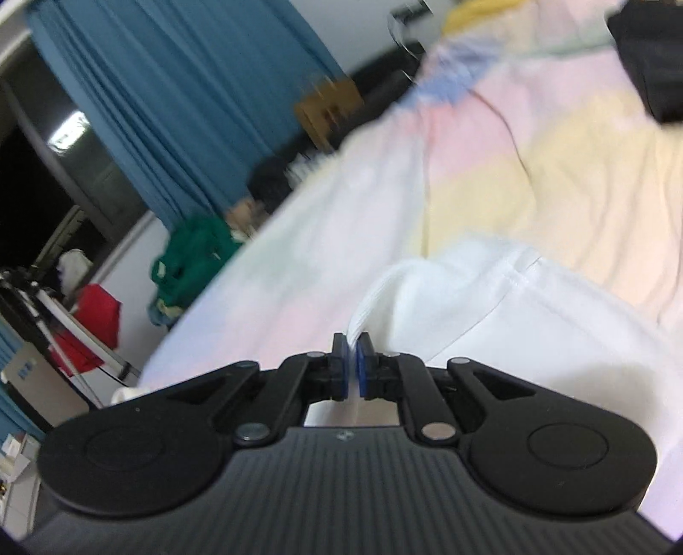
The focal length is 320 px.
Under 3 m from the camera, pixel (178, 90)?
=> Yep.
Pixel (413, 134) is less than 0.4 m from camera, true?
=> Nope.
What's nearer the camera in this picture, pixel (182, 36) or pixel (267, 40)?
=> Pixel (182, 36).
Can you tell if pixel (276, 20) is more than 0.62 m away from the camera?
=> Yep.
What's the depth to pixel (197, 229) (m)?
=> 1.31 m.
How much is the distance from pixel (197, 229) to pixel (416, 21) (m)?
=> 1.39 m.
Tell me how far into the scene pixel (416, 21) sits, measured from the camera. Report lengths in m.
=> 1.09 m.
